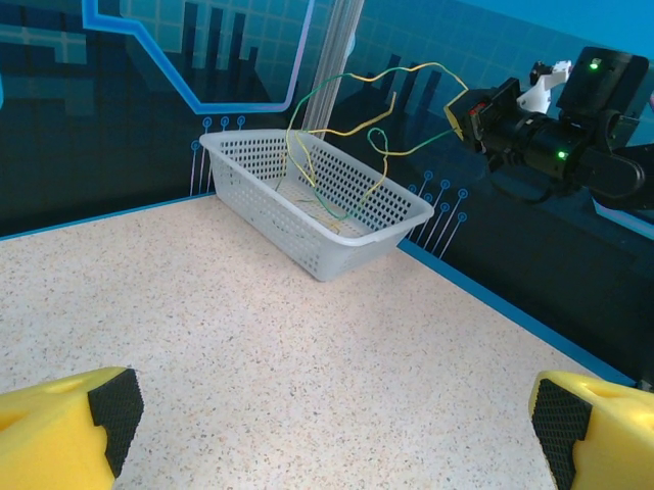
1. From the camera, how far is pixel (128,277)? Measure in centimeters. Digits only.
49.0
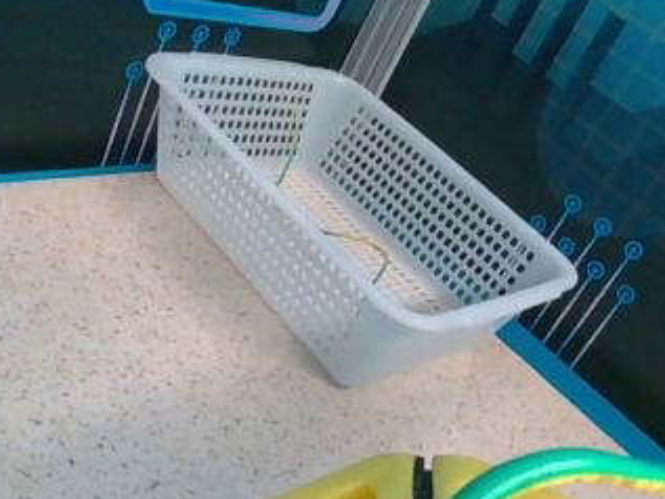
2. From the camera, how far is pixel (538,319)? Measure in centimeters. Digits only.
81.3
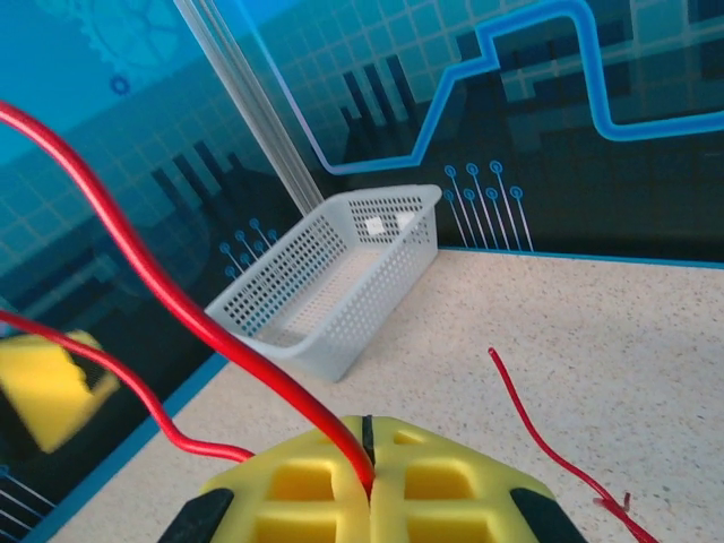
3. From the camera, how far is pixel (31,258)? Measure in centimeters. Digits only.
60.3
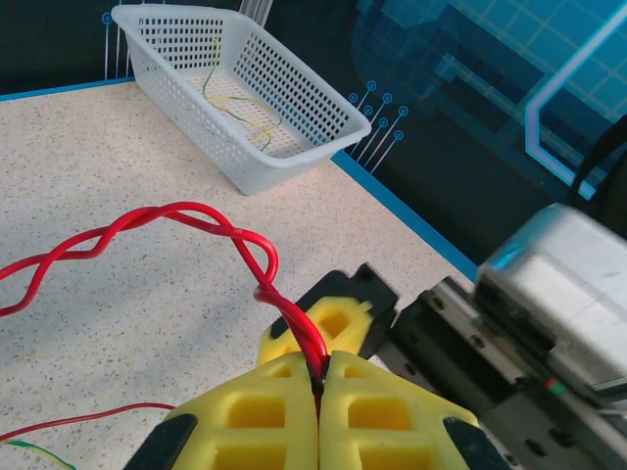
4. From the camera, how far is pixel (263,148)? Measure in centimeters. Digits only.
62.4
